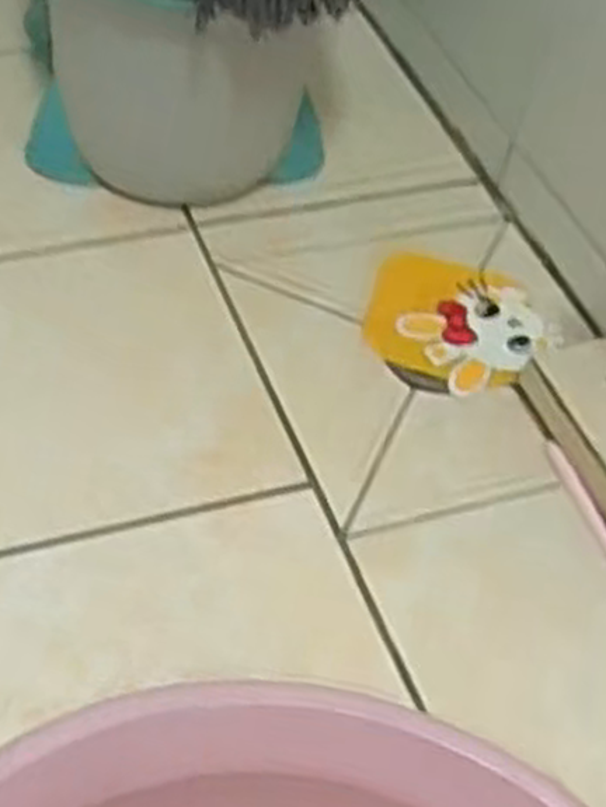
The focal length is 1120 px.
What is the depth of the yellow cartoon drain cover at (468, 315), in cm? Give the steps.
Endpoints: (368, 301), (546, 347)
Physical size ≈ 16.7 cm
Size in pixels = √((546 − 368)² + (347 − 301)²) = 184 px
Distance = focal length × physical size / size in pixels = 1120 × 16.7 / 184 = 101.7 cm
